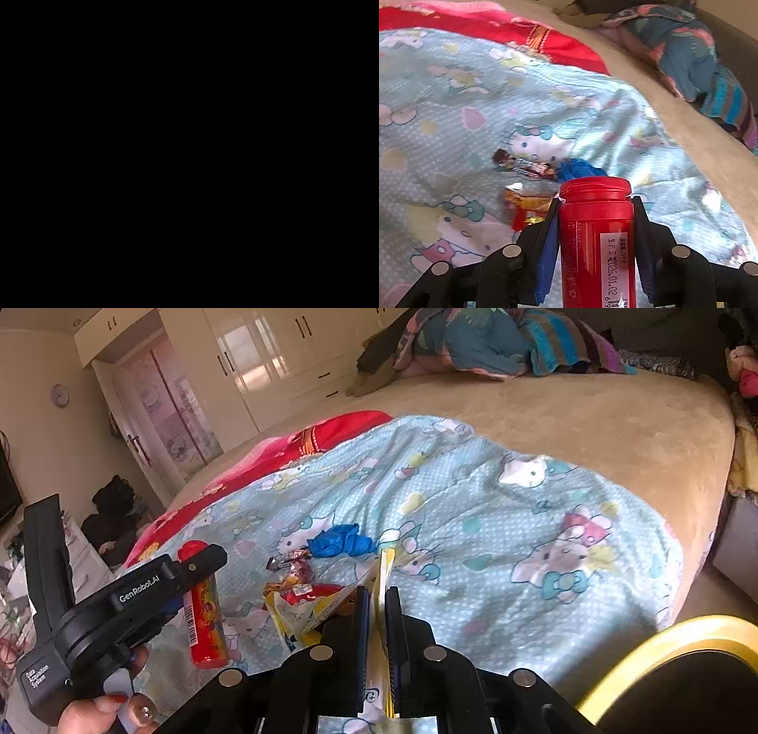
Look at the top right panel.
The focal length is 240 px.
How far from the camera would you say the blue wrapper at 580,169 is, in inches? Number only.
11.3
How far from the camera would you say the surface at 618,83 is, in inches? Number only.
22.4
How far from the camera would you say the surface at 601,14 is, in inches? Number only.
51.8
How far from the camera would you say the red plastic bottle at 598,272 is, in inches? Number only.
3.4
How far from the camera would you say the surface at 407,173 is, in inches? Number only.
7.6
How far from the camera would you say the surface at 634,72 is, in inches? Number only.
39.0
